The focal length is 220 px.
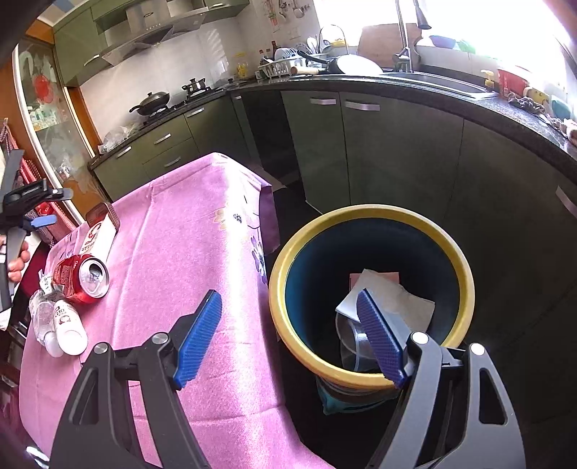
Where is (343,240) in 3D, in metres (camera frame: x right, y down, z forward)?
(0.083, 0.004, 0.313)

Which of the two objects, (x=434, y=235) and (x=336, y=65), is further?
(x=336, y=65)

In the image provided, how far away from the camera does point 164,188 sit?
1.238ft

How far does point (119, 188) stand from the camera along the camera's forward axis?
1.43 metres

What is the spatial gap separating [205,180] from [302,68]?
2.131ft

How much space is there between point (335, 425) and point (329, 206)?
963 mm

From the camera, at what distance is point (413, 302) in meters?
0.27

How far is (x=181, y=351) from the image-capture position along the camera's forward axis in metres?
0.07

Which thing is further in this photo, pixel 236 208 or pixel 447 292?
pixel 236 208

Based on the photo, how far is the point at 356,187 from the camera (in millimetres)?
788

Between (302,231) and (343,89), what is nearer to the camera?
(302,231)

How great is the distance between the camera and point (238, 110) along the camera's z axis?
1507mm

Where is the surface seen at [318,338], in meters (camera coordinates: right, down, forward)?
(0.049, 0.155, 0.318)

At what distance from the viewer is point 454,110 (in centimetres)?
29.6

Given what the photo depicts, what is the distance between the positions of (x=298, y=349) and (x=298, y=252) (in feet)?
0.42

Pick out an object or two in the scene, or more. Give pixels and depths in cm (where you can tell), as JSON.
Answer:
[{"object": "can", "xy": [81, 278]}, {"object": "carton", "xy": [97, 234], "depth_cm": 27.8}, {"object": "small white bottle", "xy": [69, 325]}]

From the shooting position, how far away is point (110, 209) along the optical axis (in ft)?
1.06

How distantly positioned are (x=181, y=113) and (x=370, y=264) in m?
1.74
